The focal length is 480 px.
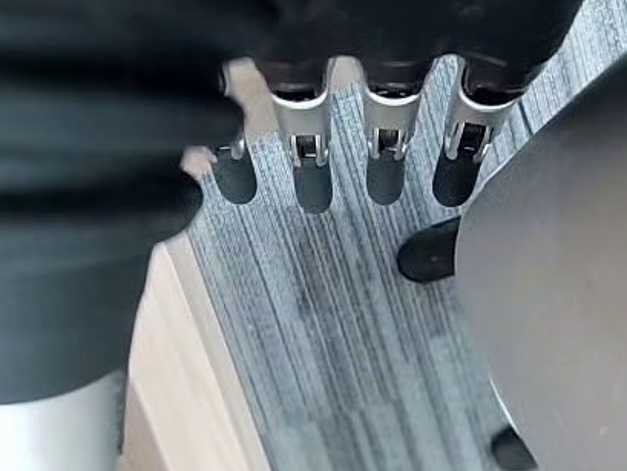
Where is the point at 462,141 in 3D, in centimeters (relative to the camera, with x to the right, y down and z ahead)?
(4.4, -2.7, 15.0)

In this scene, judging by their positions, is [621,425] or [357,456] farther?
[357,456]

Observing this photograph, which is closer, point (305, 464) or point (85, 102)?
point (85, 102)

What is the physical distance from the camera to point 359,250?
23.44 inches

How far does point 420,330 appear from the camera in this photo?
0.589 meters

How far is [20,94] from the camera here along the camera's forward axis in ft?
0.151

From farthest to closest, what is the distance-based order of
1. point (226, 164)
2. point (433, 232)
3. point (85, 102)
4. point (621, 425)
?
point (433, 232)
point (226, 164)
point (621, 425)
point (85, 102)

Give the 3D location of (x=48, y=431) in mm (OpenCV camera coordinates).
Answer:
(-39, 28, 66)

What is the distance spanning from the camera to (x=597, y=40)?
0.562 metres

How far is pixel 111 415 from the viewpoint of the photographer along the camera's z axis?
0.252 ft

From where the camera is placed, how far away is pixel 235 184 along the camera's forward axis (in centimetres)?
17.2

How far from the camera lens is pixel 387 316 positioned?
594 millimetres

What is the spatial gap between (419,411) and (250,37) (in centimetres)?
59.9

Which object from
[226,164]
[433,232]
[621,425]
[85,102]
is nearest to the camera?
[85,102]

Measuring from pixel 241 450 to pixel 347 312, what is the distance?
21.2 centimetres

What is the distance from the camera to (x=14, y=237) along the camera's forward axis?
0.051 meters

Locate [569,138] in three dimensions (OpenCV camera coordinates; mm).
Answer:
(51, -19, 101)

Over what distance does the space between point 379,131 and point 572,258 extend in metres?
0.077

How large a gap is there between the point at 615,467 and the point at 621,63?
0.248 feet

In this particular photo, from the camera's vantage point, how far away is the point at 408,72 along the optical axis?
111mm

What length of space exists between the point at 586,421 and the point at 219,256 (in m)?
0.549

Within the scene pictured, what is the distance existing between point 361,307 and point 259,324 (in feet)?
0.434

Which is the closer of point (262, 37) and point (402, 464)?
point (262, 37)
